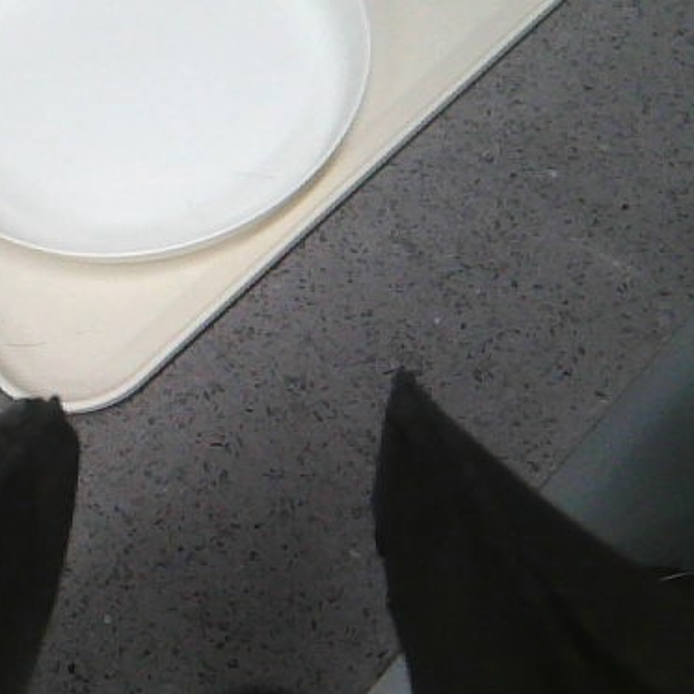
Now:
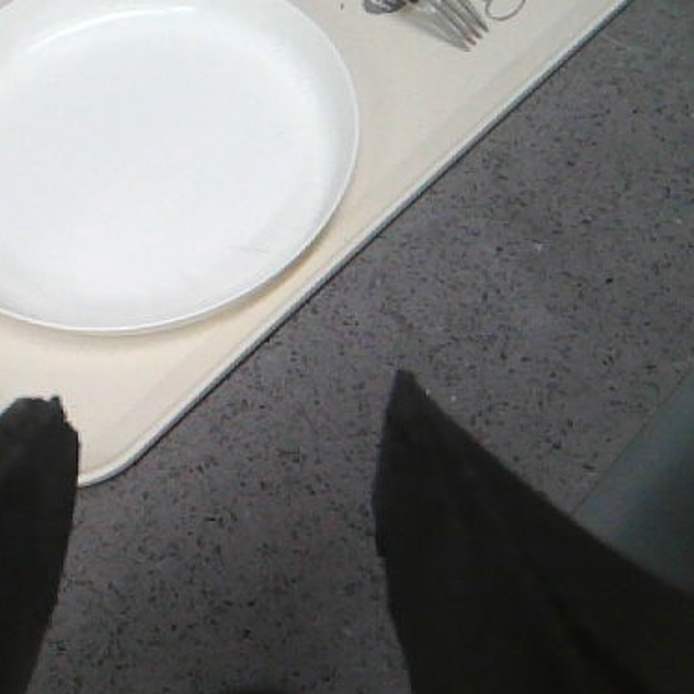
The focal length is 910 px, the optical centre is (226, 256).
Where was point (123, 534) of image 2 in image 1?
[129, 459]
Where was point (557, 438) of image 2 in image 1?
[568, 365]
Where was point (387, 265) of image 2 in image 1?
[398, 191]
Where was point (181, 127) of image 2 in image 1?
[186, 50]
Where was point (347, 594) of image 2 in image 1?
[353, 518]
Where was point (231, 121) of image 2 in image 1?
[238, 45]
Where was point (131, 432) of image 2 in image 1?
[136, 359]
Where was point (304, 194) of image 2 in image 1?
[312, 119]
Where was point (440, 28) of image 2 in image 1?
out of view
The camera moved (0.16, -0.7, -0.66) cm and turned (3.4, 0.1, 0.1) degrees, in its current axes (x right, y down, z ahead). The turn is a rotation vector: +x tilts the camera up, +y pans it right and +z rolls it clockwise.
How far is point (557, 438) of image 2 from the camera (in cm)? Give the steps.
In image 1: (568, 365)
Lens distortion: small
With the camera's turn undone = (568, 365) rotated by (-3.4, -0.1, -0.1) degrees = (569, 420)
Disparity in y = 420 − 438 = -18 px
Pixels from centre = 420 − 256 = 164 px
Depth = (focal length × move down − pixels from centre × move ahead) / disparity = (910 × (-0.7) − 164 × (-0.66)) / (-18) = (-637 − (-108.24)) / (-18) = -528.76 / (-18) = 29.4 cm
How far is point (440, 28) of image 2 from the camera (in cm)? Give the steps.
In image 1: out of view, so can't triangulate
Depth by eye ≈ 40.4 cm
